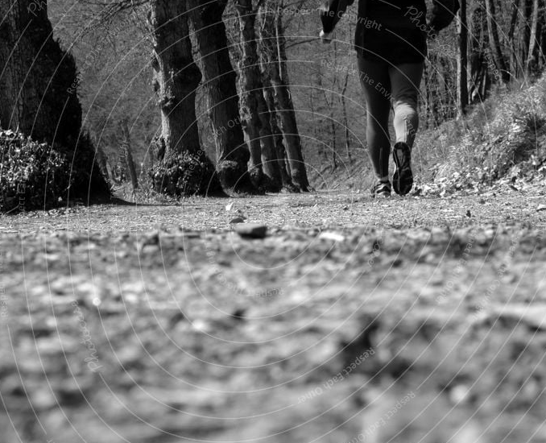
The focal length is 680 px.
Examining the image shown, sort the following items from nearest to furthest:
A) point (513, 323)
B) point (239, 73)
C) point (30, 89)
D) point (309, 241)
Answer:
point (513, 323)
point (309, 241)
point (30, 89)
point (239, 73)

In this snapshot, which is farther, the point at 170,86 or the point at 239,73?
the point at 239,73

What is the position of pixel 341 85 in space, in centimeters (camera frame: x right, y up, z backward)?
(305, 608, -3037)

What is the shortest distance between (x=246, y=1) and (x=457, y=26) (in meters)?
5.35

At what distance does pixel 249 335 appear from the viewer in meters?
1.67

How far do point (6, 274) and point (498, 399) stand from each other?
1.56 meters

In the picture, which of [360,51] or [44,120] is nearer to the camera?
[360,51]

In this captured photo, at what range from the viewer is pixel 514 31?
754 inches

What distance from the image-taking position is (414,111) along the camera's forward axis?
5.84 m

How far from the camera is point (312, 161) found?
42208 mm

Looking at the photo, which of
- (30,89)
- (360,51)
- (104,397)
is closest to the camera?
(104,397)

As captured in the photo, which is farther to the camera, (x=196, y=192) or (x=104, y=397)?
(x=196, y=192)

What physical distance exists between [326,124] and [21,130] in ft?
99.9

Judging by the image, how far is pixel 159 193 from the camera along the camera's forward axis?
9882 mm

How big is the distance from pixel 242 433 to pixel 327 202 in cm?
594

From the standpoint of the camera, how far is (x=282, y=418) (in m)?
1.35

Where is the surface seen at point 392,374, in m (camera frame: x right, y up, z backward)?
(0.27, -0.34, -1.50)

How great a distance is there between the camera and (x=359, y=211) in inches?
204

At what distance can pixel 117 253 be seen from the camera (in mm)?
2468

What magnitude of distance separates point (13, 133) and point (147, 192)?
329cm

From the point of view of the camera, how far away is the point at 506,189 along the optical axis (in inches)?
284

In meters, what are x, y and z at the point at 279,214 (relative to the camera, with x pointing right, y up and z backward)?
(0.06, 0.06, -5.78)

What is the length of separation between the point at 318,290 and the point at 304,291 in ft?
0.14
